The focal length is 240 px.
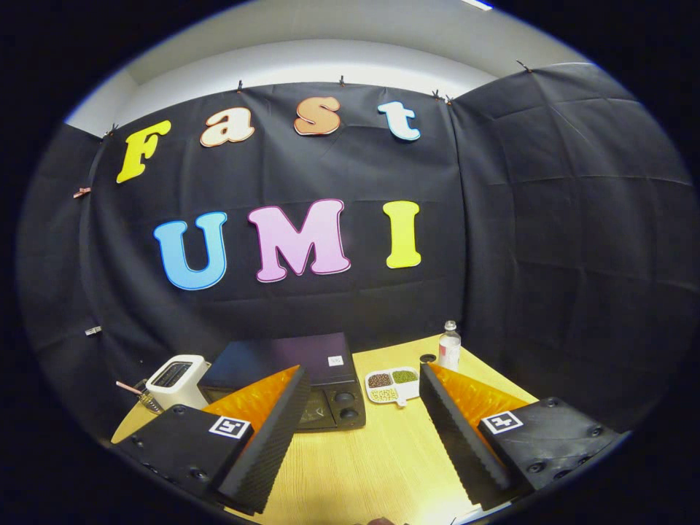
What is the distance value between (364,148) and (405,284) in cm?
69.7

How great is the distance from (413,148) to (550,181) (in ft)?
2.104

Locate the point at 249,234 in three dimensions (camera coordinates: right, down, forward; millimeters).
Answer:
(-370, -121, 825)

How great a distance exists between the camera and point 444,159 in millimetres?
1029

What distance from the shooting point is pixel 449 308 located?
1072 millimetres

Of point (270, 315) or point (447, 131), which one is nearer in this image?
point (270, 315)

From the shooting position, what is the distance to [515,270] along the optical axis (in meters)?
0.855

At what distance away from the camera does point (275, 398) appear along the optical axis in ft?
0.322

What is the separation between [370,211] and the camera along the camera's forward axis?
3.086ft

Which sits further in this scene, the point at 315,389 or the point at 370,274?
the point at 370,274

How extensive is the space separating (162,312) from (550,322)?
156.8cm

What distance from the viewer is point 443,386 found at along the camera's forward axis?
0.100 meters

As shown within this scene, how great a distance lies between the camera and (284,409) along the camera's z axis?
8.8 cm

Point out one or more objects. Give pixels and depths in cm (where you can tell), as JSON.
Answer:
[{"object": "small clear plastic bottle", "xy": [449, 345]}, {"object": "tabletop", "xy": [368, 452]}, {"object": "white compartment dish", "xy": [391, 385], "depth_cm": 55.2}, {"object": "white slot toaster", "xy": [177, 380], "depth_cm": 38.2}, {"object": "black box-shaped toaster oven", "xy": [295, 354], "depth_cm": 48.2}]

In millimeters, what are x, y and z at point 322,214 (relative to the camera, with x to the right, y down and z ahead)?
(-105, -209, 889)

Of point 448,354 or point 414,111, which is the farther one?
point 414,111

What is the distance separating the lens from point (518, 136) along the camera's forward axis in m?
0.700

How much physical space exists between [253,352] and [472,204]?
112.0cm
